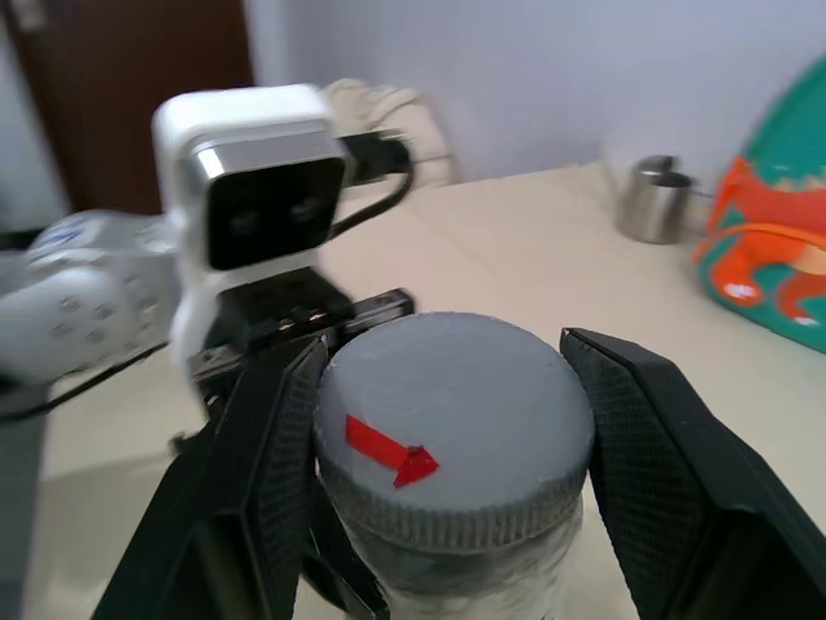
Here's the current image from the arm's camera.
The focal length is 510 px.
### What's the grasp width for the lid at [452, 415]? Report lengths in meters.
Around 0.044 meters

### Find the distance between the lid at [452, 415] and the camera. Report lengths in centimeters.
Around 8.3 centimeters

